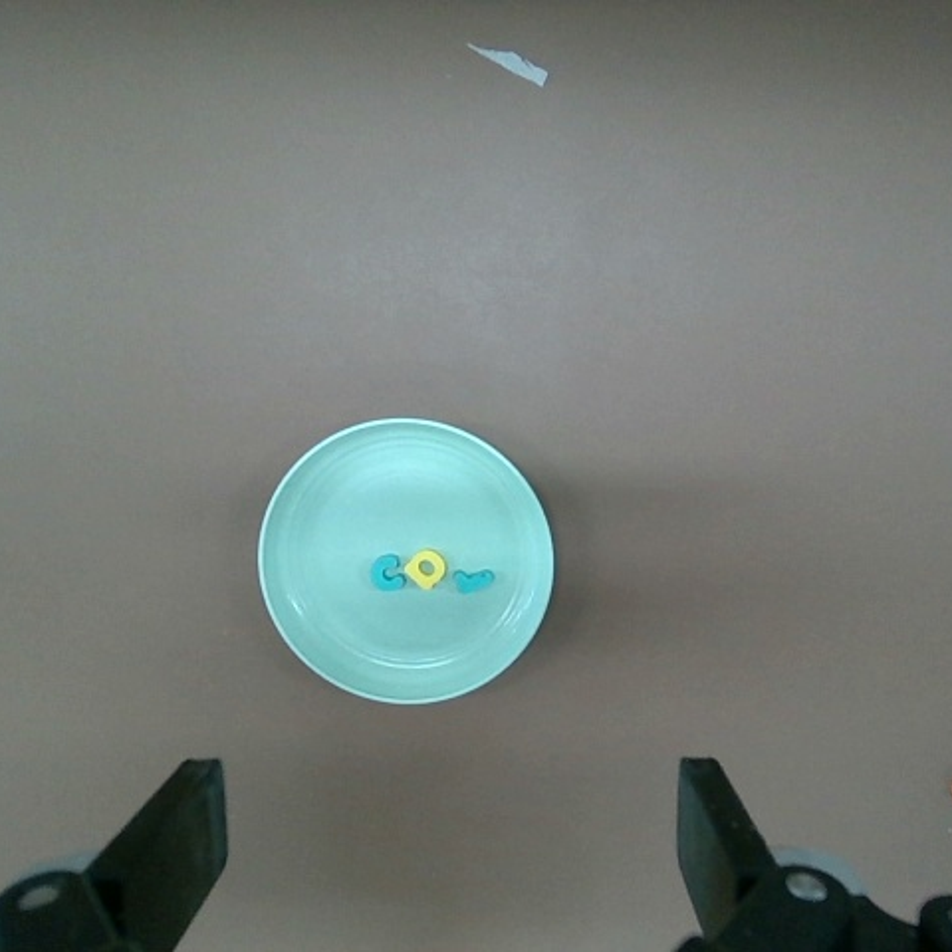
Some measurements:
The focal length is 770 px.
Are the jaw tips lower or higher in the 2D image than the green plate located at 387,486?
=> lower
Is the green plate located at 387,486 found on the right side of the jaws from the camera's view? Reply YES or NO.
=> NO
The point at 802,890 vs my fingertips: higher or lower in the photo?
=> lower
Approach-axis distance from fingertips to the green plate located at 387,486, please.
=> 0.366 metres
